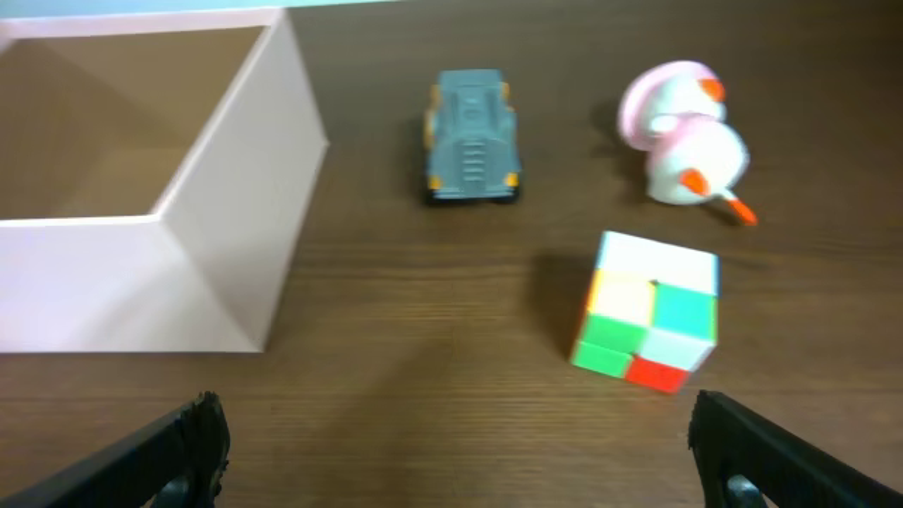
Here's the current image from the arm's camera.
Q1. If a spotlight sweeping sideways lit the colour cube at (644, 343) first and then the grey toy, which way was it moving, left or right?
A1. left

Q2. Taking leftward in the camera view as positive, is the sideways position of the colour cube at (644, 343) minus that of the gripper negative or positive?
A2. negative

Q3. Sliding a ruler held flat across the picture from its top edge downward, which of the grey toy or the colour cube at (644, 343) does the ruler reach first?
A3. the grey toy

